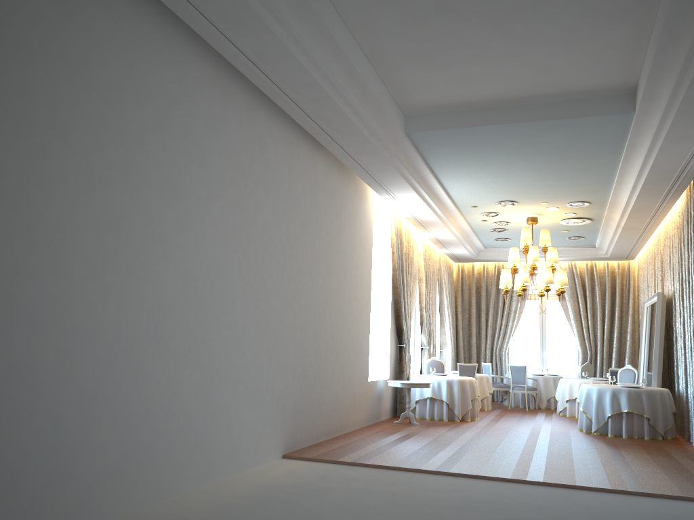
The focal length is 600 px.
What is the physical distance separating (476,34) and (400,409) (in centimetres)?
792

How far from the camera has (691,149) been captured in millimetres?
7830

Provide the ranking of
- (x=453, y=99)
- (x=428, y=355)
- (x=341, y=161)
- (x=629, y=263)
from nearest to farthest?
(x=453, y=99)
(x=341, y=161)
(x=428, y=355)
(x=629, y=263)

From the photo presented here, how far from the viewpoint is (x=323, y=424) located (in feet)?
28.4

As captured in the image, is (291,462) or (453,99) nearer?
(291,462)

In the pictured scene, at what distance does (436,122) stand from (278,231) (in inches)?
107

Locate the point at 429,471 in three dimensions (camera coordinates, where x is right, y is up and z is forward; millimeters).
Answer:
(928, -2386, 6770)

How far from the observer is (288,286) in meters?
7.60

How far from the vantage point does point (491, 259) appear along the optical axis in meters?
17.4

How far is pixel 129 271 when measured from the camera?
4.80 m

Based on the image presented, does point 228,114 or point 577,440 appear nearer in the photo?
point 228,114

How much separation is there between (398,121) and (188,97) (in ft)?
10.8

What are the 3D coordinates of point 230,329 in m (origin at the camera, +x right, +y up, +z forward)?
(-1.22, -0.72, 6.25)

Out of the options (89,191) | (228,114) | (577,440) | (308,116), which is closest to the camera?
(89,191)

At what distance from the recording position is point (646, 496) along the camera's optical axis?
6.03 m

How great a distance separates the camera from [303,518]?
4.80 m

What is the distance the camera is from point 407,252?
13.0 metres

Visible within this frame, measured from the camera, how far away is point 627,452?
862 centimetres

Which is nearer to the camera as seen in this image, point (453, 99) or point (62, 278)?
point (62, 278)

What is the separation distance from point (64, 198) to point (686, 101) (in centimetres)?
613

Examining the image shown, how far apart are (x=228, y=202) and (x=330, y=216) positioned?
295 cm

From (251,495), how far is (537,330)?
66.0 ft

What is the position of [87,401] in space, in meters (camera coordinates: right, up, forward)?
(-1.88, -1.02, 4.36)
